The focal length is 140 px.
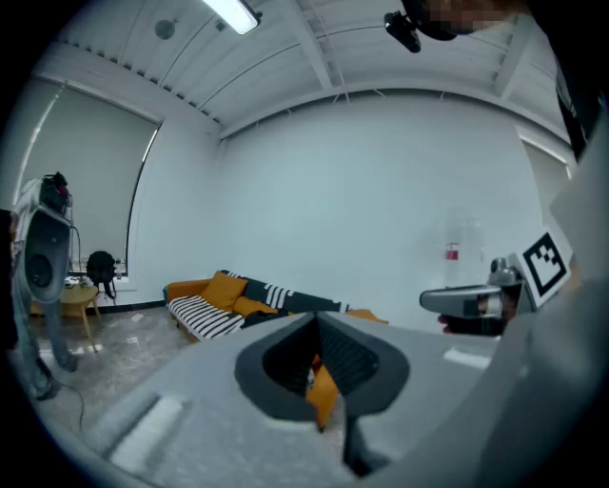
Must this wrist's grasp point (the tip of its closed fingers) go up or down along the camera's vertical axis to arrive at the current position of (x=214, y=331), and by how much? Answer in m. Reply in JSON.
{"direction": "down", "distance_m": 0.585}

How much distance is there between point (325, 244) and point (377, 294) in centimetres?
55.4

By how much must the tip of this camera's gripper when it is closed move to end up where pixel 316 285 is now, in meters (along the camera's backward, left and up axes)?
(-1.053, -0.054, -0.296)

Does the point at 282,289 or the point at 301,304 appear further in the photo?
the point at 282,289

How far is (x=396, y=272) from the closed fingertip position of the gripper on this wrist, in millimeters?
1038

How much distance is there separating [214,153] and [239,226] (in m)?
1.510

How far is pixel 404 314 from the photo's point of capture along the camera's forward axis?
87.1cm

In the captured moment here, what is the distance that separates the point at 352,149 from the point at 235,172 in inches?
60.01

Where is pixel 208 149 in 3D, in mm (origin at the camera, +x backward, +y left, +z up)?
(-1769, 1586, 1497)

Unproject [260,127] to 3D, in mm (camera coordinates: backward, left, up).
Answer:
(-1637, 681, 1629)

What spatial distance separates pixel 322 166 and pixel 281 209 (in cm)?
55.7

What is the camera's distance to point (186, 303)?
3.571 feet

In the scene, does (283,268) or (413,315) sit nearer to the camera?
(413,315)

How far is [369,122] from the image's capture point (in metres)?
1.061

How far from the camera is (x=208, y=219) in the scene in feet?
6.210

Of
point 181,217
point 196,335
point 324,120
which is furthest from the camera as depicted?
point 181,217

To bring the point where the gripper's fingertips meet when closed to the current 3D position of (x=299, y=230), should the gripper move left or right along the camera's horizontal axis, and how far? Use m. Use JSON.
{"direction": "left", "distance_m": 0.093}

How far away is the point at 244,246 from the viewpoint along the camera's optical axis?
60.20 inches

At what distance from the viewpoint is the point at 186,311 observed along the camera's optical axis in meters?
0.975

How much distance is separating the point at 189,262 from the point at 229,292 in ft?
3.617

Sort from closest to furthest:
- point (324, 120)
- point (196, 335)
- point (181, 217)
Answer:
point (196, 335) < point (324, 120) < point (181, 217)

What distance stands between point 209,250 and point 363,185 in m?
2.081

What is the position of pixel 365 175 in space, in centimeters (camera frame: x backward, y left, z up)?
(-106.1, -46.2, 54.9)

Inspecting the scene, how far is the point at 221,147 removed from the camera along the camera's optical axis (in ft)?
6.265

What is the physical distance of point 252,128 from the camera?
5.600 feet

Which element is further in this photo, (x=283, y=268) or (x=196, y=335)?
(x=283, y=268)

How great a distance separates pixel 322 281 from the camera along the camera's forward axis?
114.6 centimetres
